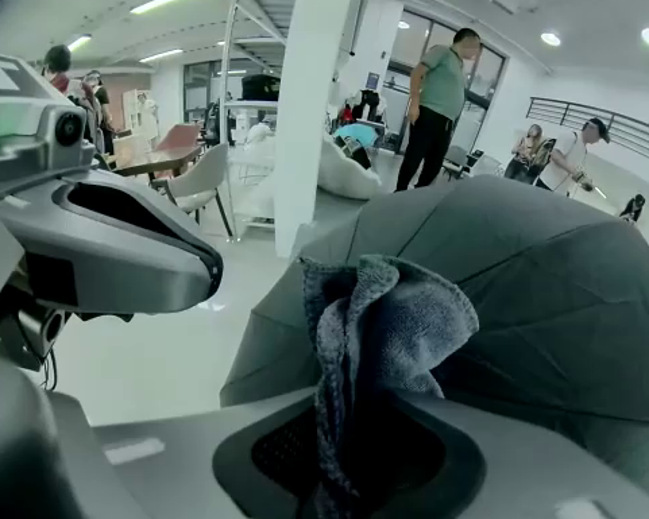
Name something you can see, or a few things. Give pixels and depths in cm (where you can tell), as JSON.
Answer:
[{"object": "white pillar", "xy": [321, 84]}, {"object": "blue-grey cloth", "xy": [381, 326], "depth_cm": 9.3}, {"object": "canopy", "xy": [563, 313]}]

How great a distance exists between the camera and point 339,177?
5.874 ft

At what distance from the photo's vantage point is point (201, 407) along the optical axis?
31.88 inches

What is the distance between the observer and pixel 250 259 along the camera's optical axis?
1.557 metres

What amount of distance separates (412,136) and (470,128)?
20.512 feet

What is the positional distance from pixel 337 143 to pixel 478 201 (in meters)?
1.981

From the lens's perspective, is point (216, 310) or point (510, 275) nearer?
point (510, 275)

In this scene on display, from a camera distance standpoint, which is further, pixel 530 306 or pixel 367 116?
pixel 367 116

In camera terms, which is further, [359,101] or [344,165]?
[359,101]

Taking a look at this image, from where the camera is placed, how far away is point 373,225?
262 mm

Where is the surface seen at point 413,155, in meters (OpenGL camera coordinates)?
(0.739, 0.923, -1.596)

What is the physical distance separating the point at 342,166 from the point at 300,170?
0.668 m

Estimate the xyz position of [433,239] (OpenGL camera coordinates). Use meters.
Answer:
(0.103, 0.022, -0.179)

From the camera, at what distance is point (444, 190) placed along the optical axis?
22.6 centimetres

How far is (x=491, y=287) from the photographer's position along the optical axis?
11.4cm

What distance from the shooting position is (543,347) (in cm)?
7.5

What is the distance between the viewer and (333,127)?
5139 mm

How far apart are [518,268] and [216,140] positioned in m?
4.941
